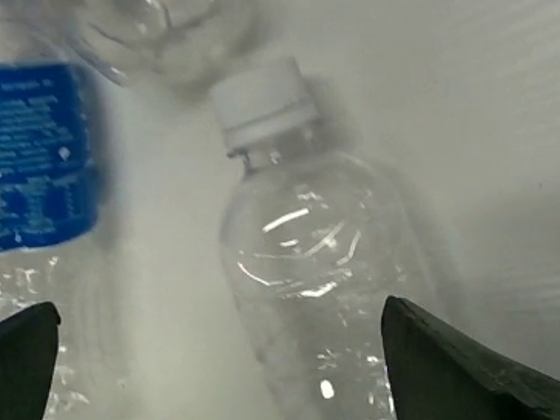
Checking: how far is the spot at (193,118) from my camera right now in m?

approx. 0.243 metres

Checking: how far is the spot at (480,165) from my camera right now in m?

approx. 0.208 metres

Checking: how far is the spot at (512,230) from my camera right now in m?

approx. 0.210 metres

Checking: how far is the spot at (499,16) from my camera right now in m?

approx. 0.194 metres

